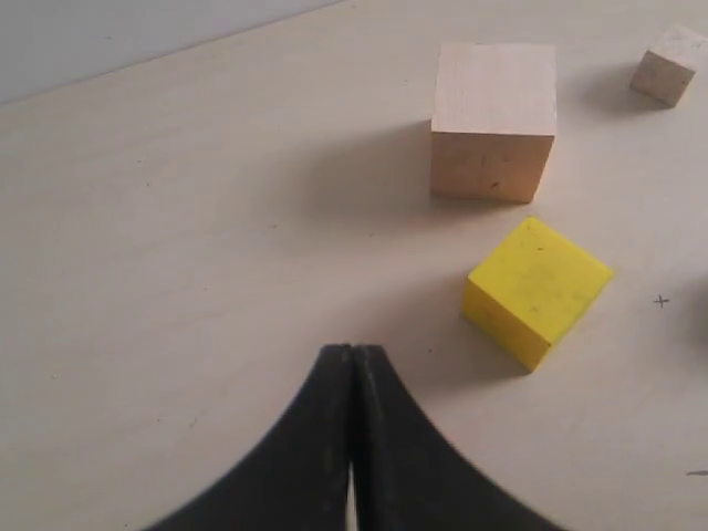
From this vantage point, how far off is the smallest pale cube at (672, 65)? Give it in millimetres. Roughly 418 mm
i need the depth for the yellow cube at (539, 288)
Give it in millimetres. Roughly 301 mm
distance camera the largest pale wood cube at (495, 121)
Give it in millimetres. Roughly 352 mm
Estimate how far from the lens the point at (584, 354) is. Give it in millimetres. Roughly 356 mm
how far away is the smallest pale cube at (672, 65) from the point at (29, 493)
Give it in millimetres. Roughly 542 mm
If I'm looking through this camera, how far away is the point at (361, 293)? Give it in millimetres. Roughly 394 mm
